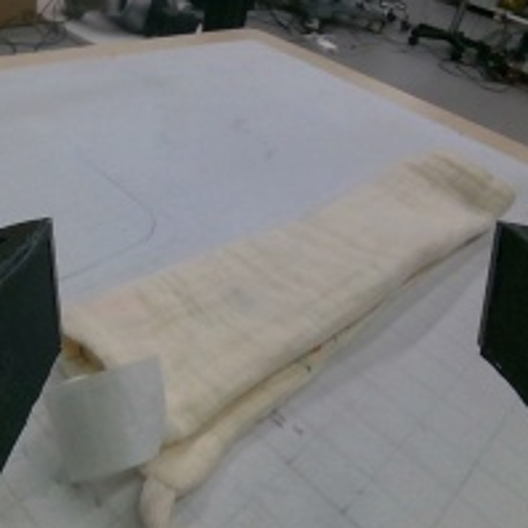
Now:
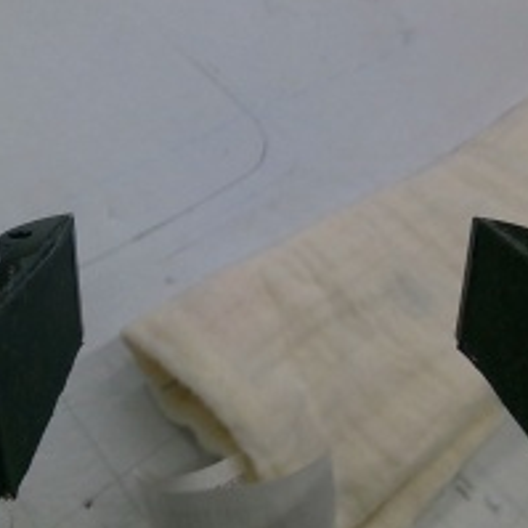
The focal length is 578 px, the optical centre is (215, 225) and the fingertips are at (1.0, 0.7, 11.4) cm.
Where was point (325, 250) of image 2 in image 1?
[182, 275]
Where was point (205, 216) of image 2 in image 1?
[107, 267]
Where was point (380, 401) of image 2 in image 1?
[212, 358]
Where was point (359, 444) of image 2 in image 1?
[196, 382]
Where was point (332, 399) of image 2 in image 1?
[181, 359]
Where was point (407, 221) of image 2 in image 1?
[243, 259]
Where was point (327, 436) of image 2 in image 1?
[175, 379]
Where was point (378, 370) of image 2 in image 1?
[213, 342]
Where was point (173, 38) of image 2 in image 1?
[91, 160]
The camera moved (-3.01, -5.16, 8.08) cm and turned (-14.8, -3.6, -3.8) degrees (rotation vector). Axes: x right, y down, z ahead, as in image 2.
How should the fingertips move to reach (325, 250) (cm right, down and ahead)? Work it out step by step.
In image 1: (182, 275)
Lens distortion: small
With the camera's turn undone = (182, 275) rotated by (14.8, 3.6, 3.8) degrees = (220, 124)
Parallax in y = 124 - 250 = -126 px
Pixels from centre = 124 - 225 = -101 px
Depth = (focal length * move down - pixels from centre * move ahead) / parallax = (578 * (-5.16) - (-101) * 8.08) / (-126) = (-2982.48 - (-816.08)) / (-126) = -2166.4 / (-126) = 17.2 cm
Right of the camera = (x - centre x) * depth / focal length = (325 - 215) * 17.2 / 578 = 3.3 cm
Down from the camera = (y - centre y) * depth / focal length = (250 - 225) * 17.2 / 578 = 0.7 cm
Offset = (right, down, depth) - fingertips = (3.3, 0.7, 17.2) - (1.0, 0.7, 11.4) = (2.3, 0.0, 5.8) cm
If I closed now, would that point be between the fingertips? no
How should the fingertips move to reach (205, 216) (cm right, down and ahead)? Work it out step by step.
In image 1: (107, 267)
Lens distortion: small
With the camera's turn undone = (107, 267) rotated by (14.8, 3.6, 3.8) degrees = (145, 111)
Parallax in y = 111 - 216 = -105 px
Pixels from centre = 111 - 225 = -114 px
Depth = (focal length * move down - pixels from centre * move ahead) / parallax = (578 * (-5.16) - (-114) * 8.08) / (-105) = (-2982.48 - (-921.12)) / (-105) = -2061.36 / (-105) = 19.6 cm
Right of the camera = (x - centre x) * depth / focal length = (205 - 215) * 19.6 / 578 = -0.3 cm
Down from the camera = (y - centre y) * depth / focal length = (216 - 225) * 19.6 / 578 = -0.3 cm
Offset = (right, down, depth) - fingertips = (-0.3, -0.3, 19.6) - (1.0, 0.7, 11.4) = (-1.3, -1.0, 8.2) cm
If I closed now, would that point be between the fingertips? no
